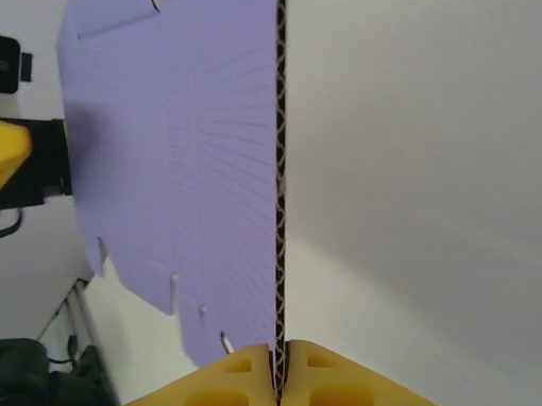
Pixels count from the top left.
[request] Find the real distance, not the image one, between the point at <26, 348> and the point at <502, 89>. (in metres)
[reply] 0.589 m.
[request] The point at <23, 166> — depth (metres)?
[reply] 0.302 m.
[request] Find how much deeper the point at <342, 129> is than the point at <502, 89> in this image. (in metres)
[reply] 0.122 m.
